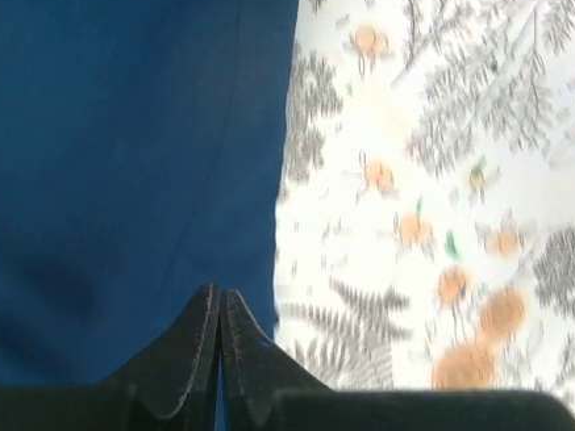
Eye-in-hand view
(1) Which side of the fingers is the blue cloth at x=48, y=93 on, and how far over, in centimeters? Tell me briefly.
Solution: Maybe 7.1 centimeters left.
(2) Robot, how far forward along the tool axis is the blue cloth from your fingertips, in centimeters? Tell me briefly.
Solution: Approximately 9.7 centimeters.
